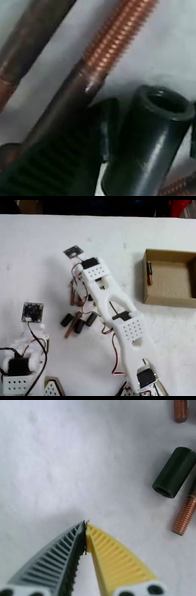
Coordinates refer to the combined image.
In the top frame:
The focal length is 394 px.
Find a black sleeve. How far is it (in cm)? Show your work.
Pixel: (148, 148)
Endpoints: (119, 137), (172, 163)
Apparent size = √((172 − 119)² + (163 − 137)²) = 59 px
True size ≈ 1.8 cm
Distance from the camera = focal length × true size ÷ apparent size = 394 × 1.8 ÷ 59 = 12.0 cm
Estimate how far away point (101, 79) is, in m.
0.125
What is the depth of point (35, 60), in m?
0.126
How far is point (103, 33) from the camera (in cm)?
12.1
